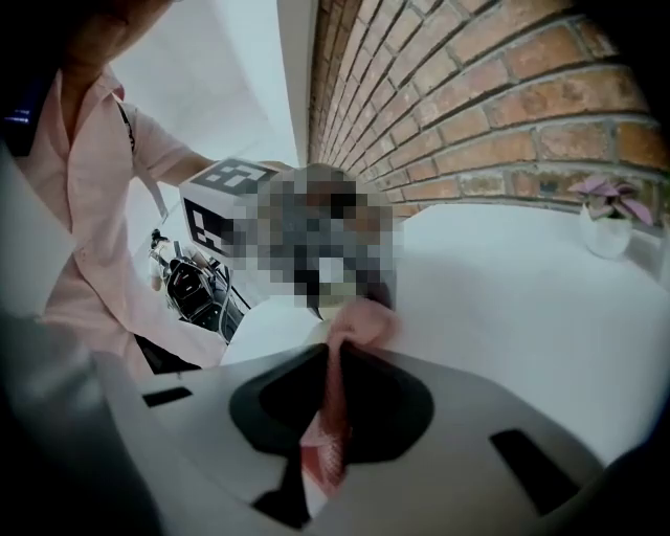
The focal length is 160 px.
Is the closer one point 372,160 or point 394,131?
point 394,131

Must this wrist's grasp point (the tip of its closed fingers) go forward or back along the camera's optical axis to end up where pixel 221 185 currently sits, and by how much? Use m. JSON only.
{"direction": "back", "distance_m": 0.022}

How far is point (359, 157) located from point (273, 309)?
69.8cm

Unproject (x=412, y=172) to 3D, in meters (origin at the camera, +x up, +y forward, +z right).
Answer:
(0.271, 0.395, 0.227)

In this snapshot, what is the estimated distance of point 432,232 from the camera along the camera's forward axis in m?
0.26

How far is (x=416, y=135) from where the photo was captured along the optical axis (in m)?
0.30

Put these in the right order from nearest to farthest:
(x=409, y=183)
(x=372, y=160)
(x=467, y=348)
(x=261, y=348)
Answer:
(x=467, y=348), (x=261, y=348), (x=409, y=183), (x=372, y=160)

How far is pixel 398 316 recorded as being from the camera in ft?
0.49

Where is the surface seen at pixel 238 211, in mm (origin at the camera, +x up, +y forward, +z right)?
(33, 87, -61)

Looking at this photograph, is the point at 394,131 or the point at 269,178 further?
the point at 394,131

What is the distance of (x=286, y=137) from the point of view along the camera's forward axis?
1.18 meters

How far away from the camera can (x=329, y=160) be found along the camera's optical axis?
1018mm

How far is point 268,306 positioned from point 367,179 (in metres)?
0.68

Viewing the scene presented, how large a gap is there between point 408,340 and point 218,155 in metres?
2.83

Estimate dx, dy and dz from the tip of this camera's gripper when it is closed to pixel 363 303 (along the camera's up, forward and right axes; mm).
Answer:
(21, 24, 31)

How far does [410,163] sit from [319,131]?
0.78 metres

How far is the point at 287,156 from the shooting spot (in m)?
1.81

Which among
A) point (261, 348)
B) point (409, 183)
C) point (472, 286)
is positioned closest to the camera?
point (472, 286)

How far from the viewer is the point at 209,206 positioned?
0.279ft

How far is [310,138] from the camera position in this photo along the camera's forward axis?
1101 millimetres

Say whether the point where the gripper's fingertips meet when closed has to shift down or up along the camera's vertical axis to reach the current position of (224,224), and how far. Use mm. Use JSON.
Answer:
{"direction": "up", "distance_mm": 81}

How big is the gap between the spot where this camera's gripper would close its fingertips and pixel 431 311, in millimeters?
102

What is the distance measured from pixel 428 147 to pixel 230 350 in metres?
0.61

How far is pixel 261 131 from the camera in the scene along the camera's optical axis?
1660mm

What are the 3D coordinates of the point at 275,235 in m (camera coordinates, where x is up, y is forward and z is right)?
(0.020, 0.100, -0.039)

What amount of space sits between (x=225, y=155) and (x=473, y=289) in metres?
2.78
